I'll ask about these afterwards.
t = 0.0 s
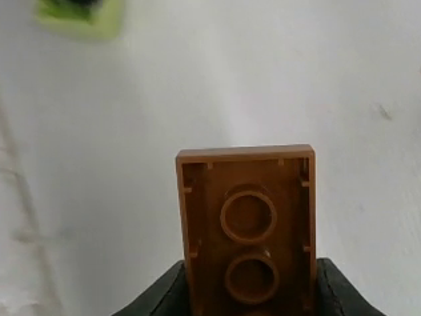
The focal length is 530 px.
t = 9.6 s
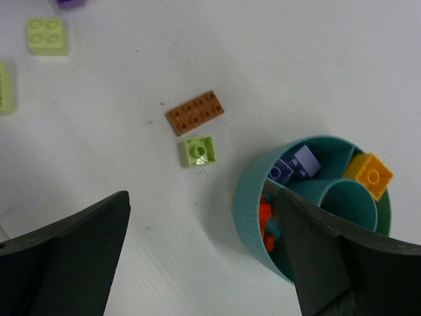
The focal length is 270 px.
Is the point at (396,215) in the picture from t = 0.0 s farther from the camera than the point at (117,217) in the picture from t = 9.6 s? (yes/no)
yes

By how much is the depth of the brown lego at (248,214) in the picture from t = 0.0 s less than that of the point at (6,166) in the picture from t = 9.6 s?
5.7 in

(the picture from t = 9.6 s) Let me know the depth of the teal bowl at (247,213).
approximately 10.1 in

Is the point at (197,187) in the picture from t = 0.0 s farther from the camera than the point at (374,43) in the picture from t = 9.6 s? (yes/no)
no

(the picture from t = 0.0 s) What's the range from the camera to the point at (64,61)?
approximately 11.1 in

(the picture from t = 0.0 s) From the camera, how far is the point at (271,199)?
approximately 4.8 in

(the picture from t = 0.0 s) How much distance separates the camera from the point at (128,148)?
approximately 10.6 in

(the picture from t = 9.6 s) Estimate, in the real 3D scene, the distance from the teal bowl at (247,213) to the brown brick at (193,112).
approximately 5.2 in

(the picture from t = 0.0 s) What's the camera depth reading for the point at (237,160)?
approximately 4.8 in

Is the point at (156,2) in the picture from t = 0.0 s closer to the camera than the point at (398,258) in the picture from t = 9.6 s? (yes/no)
no

